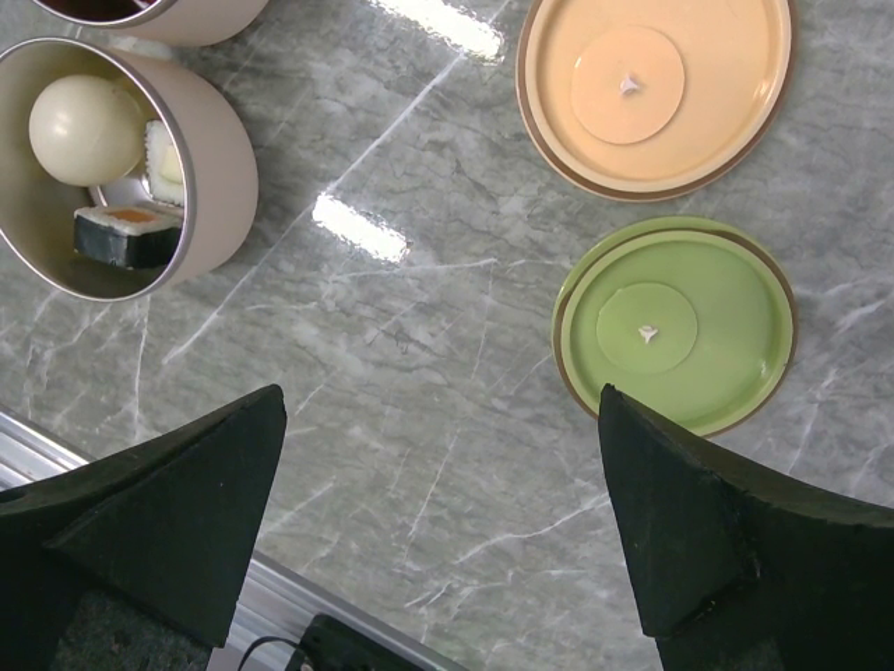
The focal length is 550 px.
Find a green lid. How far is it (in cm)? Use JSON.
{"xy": [678, 315], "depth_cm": 26.1}
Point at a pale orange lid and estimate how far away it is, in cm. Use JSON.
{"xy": [647, 97], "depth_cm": 23.4}
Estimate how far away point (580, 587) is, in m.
0.337
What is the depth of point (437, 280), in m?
0.293
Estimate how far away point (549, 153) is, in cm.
25.2
